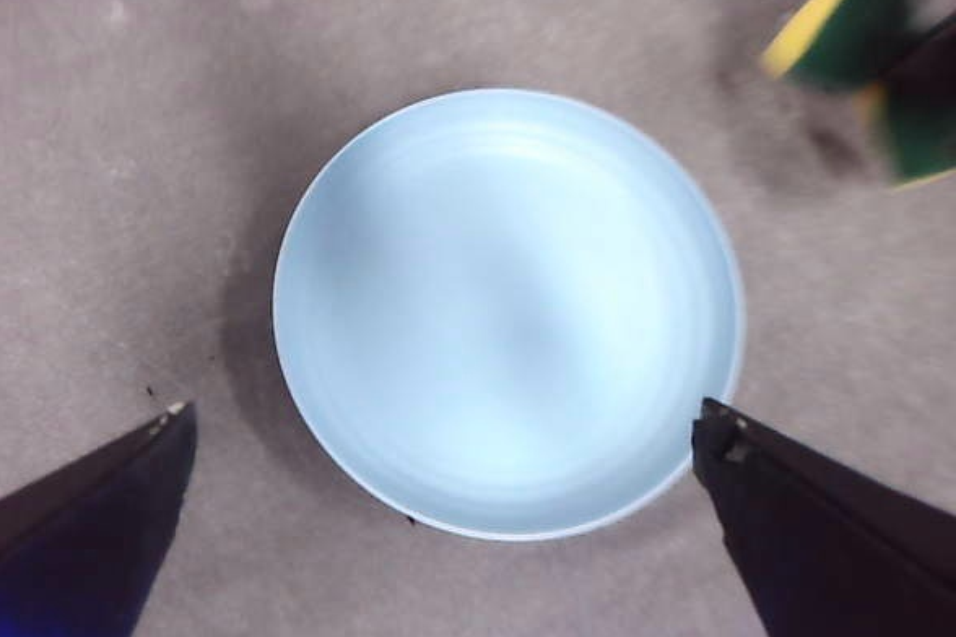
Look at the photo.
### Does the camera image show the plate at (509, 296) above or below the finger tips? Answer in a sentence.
In the camera image, the plate at (509, 296) is above the finger tips.

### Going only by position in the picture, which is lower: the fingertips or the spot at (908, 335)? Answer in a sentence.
In the picture, the fingertips appear lower than the spot at (908, 335).

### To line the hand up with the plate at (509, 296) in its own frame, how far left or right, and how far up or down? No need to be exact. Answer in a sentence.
In the gripper frame, pointing the fingers straight at the plate at (509, 296) calls for a shift of 28 mm to the right and 55 mm down.

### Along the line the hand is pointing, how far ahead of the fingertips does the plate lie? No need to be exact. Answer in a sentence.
The forward distance from the fingertips along the approach axis to the plate is 200 mm.

